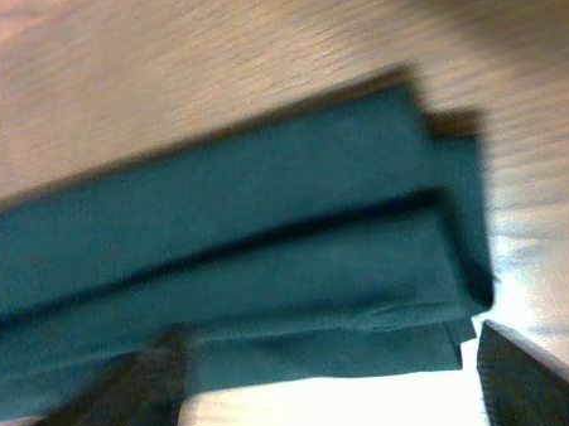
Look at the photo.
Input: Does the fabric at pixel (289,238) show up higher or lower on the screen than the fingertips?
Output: higher
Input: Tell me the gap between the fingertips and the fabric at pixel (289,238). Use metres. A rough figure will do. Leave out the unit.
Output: 0.12
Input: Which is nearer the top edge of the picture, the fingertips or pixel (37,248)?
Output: pixel (37,248)
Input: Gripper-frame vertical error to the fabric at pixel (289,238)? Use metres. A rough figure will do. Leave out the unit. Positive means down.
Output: 0.04
